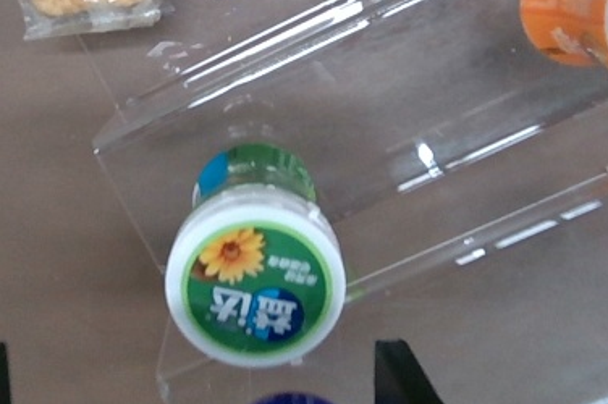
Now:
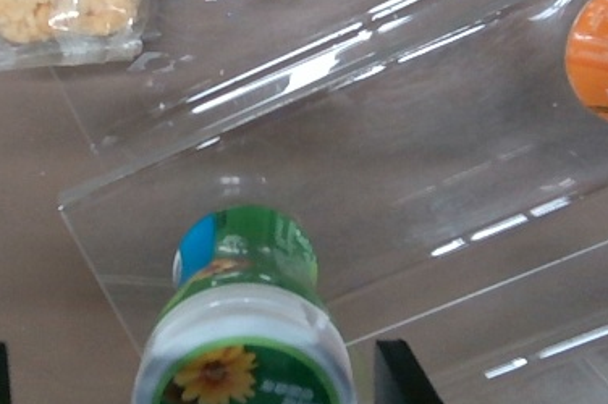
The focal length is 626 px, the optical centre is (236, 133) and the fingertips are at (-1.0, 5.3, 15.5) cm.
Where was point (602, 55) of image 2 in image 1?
[546, 3]
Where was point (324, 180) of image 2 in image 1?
[319, 121]
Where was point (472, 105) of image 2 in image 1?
[443, 52]
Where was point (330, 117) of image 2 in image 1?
[323, 67]
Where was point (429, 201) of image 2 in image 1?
[411, 135]
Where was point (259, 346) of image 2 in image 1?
[266, 228]
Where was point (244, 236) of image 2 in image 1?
[252, 160]
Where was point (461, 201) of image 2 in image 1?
[438, 137]
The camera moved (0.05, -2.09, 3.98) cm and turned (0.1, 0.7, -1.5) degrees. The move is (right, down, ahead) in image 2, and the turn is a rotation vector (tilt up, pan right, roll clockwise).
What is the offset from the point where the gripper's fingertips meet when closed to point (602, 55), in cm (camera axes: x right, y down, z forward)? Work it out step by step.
Match in image 1: (546, 3)
Lens distortion: small
Corrected for the turn = (546, 3) rotated by (-0.1, -0.7, 1.5) degrees = (540, 13)
Parallax in x = 540 - 602 = -62 px
Pixels from centre = 540 - 236 = 304 px
Depth = (focal length · move right - pixels from centre · move ahead) / parallax = (626 · 0.05 - 304 · 3.98) / (-62) = (31.3 - 1209.92) / (-62) = -1178.62 / (-62) = 19.0 cm
Right of the camera = (x - centre x) · depth / focal length = (602 - 236) · 19.0 / 626 = 11.1 cm
Down from the camera = (y - centre y) · depth / focal length = (55 - 133) · 19.0 / 626 = -2.4 cm
From the fingertips = (right, down, depth) - fingertips = (11.1, -2.4, 19.0) - (-1.0, 5.3, 15.5) = (12.1, -7.7, 3.5) cm
Between the fingers? no
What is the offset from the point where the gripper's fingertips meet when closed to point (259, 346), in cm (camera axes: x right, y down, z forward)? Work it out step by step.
Match in image 1: (266, 228)
Lens distortion: small
Corrected for the turn = (266, 228) rotated by (-0.1, -0.7, 1.5) degrees = (256, 230)
Parallax in y = 230 - 346 = -116 px
Pixels from centre = 230 - 133 = 97 px
Depth = (focal length · move down - pixels from centre · move ahead) / parallax = (626 · (-2.09) - 97 · 3.98) / (-116) = (-1308.34 - 386.06) / (-116) = -1694.4 / (-116) = 14.6 cm
Right of the camera = (x - centre x) · depth / focal length = (259 - 236) · 14.6 / 626 = 0.5 cm
Down from the camera = (y - centre y) · depth / focal length = (346 - 133) · 14.6 / 626 = 5.0 cm
From the fingertips = (right, down, depth) - fingertips = (0.5, 5.0, 14.6) - (-1.0, 5.3, 15.5) = (1.5, -0.3, -0.9) cm
Between the fingers? yes
